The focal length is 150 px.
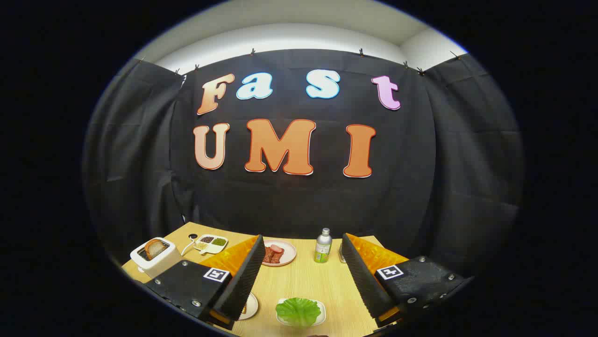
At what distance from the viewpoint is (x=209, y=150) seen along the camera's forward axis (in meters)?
0.85

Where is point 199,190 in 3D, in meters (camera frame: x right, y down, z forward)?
(-0.751, 0.133, 0.923)

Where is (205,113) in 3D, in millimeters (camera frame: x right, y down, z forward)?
(-675, -484, 822)

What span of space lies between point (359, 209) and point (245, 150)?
2.500ft

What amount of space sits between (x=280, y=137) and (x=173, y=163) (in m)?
0.92

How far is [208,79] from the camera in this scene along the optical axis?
787 millimetres

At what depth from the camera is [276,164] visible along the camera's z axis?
818 millimetres

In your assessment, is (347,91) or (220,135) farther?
(220,135)

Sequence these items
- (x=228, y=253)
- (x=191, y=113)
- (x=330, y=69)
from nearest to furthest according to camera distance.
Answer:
(x=228, y=253)
(x=330, y=69)
(x=191, y=113)

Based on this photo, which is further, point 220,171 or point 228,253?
point 220,171

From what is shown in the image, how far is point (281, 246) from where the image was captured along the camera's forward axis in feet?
2.30

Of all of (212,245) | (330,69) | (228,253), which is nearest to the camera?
(228,253)

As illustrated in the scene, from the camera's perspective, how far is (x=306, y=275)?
0.48m

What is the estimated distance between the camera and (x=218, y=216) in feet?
3.05

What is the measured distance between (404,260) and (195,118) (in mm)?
1268

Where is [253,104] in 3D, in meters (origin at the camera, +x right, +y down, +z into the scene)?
(-0.294, -0.480, 0.788)

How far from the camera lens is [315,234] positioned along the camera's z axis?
33.94 inches

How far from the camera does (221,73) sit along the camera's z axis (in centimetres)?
77.6

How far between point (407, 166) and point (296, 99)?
78.4 cm

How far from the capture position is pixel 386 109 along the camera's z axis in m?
0.74

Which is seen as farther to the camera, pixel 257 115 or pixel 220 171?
pixel 220 171

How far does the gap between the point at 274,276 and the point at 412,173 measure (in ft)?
3.10

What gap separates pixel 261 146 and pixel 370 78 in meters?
0.85
